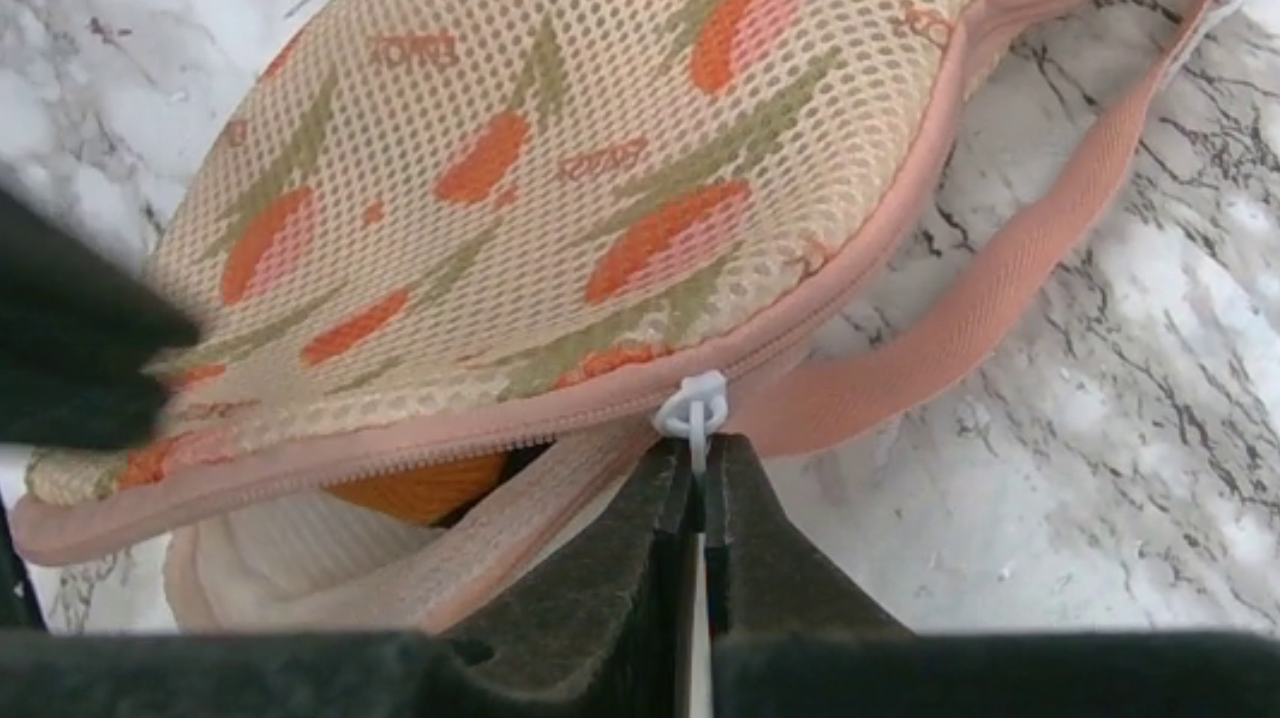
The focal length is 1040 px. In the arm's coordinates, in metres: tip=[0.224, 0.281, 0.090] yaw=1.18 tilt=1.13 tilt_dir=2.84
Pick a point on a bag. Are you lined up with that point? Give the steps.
Bag: pixel (567, 176)
Going straight down, the gripper lands at: (781, 492)
Offset right in the image ≈ -0.028 m
Offset up in the image ≈ 0.050 m
Image right, in the arm's axes = (cos(yaw), sin(yaw)) = (cos(1.18), sin(1.18)) = (0.381, 0.925)
Image up, in the arm's axes = (-sin(yaw), cos(yaw)) = (-0.925, 0.381)
Move = offset right · image right + offset up · image up = -0.028 · (0.381, 0.925) + 0.050 · (-0.925, 0.381) = (-0.057, -0.007) m
Target = tip + move = (0.224, 0.281) + (-0.057, -0.007) = (0.167, 0.274) m
Length of the move = √((-0.057)² + (-0.007)²) = 0.057 m
Lined up (within 0.02 m)? 0.057 ≥ 0.02, so no
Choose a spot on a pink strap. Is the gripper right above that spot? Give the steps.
Pink strap: pixel (836, 397)
Going straight down, the gripper lands at: (781, 492)
Offset right in the image ≈ 0.014 m
Offset up in the image ≈ 0.016 m
Image right, in the arm's axes = (cos(yaw), sin(yaw)) = (cos(1.18), sin(1.18)) = (0.381, 0.925)
Image up, in the arm's axes = (-sin(yaw), cos(yaw)) = (-0.925, 0.381)
Move = offset right · image right + offset up · image up = 0.014 · (0.381, 0.925) + 0.016 · (-0.925, 0.381) = (-0.009, 0.019) m
Target = tip + move = (0.224, 0.281) + (-0.009, 0.019) = (0.215, 0.300) m
Length of the move = √((-0.009)² + 0.019²) = 0.021 m
Lined up (within 0.02 m)? 0.021 ≥ 0.02, so no
